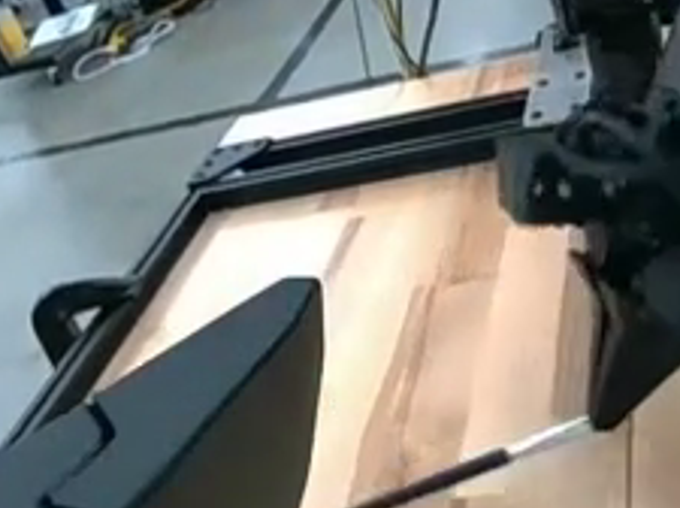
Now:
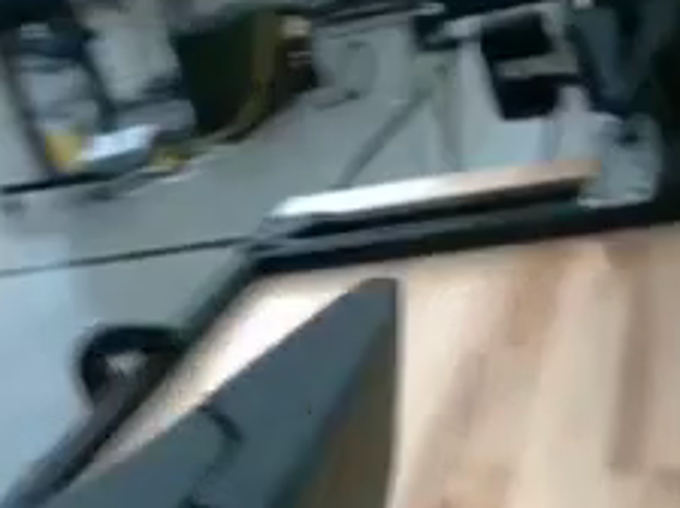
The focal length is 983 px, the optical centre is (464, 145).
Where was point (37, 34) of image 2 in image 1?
out of view
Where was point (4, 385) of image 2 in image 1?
out of view
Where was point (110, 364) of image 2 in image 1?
[66, 318]
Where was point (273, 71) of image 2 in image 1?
out of view
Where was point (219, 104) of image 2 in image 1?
out of view
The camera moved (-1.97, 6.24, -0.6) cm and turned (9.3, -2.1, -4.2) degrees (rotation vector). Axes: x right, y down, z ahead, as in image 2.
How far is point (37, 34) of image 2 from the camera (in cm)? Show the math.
In image 1: out of view, so can't triangulate
Estimated depth ≈ 475.8 cm
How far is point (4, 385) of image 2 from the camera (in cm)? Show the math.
In image 1: out of view, so can't triangulate
Estimated depth ≈ 283.3 cm
